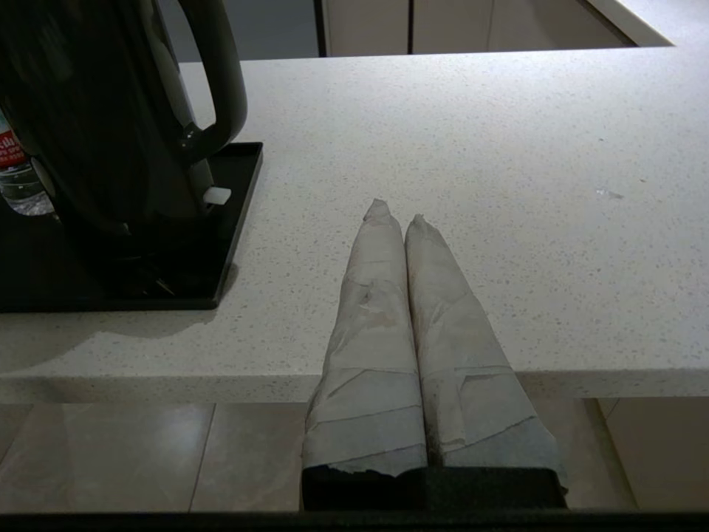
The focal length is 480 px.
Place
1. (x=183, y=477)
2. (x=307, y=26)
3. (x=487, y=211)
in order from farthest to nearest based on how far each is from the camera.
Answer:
(x=307, y=26), (x=183, y=477), (x=487, y=211)

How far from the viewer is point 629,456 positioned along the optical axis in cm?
106.0

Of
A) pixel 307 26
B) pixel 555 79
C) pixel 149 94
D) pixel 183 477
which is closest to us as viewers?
pixel 149 94

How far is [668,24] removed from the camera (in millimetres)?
789

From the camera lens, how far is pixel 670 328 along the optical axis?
35.1 centimetres

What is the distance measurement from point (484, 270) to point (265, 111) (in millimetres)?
379

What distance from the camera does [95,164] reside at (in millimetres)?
354

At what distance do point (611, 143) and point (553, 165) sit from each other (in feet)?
0.285

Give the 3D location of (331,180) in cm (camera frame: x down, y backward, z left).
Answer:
(-9.0, -50.4, 2.4)

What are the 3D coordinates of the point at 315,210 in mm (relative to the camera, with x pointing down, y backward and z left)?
(-53, -467, 37)

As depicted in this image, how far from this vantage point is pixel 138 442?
116.1 cm

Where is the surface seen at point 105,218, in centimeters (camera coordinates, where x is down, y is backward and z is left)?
(-3.8, -38.4, 19.9)

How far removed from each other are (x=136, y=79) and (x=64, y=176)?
9.5 cm

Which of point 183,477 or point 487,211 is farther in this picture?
point 183,477

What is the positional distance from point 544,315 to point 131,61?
34.9 centimetres

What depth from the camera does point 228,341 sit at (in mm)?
360

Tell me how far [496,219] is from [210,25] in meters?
0.286

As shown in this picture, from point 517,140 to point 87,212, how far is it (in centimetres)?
44.3

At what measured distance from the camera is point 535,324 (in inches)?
14.11

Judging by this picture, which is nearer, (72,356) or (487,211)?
(72,356)

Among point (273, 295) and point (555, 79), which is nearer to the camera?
point (273, 295)

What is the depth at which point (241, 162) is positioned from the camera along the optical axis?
1.755 ft

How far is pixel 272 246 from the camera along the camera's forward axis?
0.435 meters
